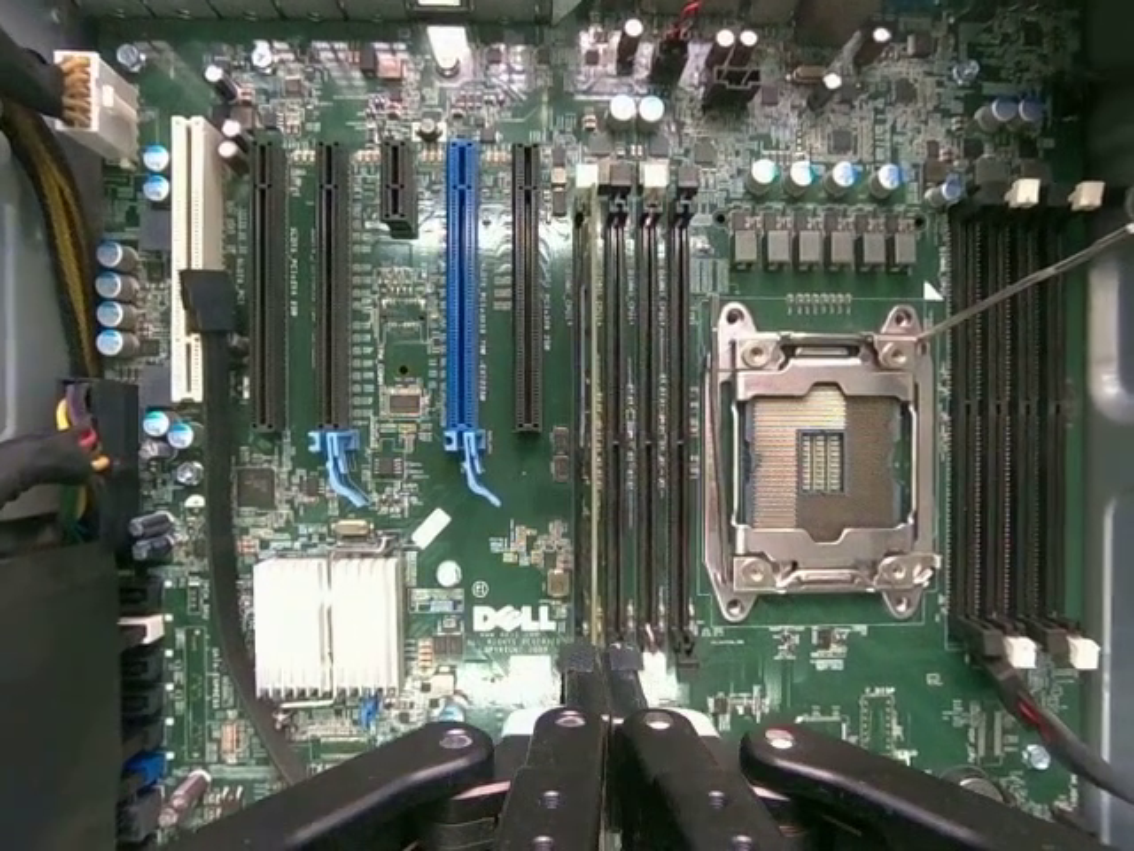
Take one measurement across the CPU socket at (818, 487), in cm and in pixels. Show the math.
Real size ≈ 8.3 cm
Edges: (816, 334), (821, 592)
Apparent size = sqrt((821 - 816)^2 + (592 - 334)^2) = 258 px
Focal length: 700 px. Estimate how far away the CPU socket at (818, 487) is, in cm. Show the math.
Distance from the camera = focal length * real size / apparent size = 700 * 8.3 / 258 = 22.5 cm
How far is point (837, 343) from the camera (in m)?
0.227
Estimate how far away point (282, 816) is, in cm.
8.1
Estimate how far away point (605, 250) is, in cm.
22.3
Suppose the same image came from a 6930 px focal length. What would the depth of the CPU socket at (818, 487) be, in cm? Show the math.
Distance from the camera = focal length * real size / apparent size = 6930 * 8.3 / 258 = 222.9 cm
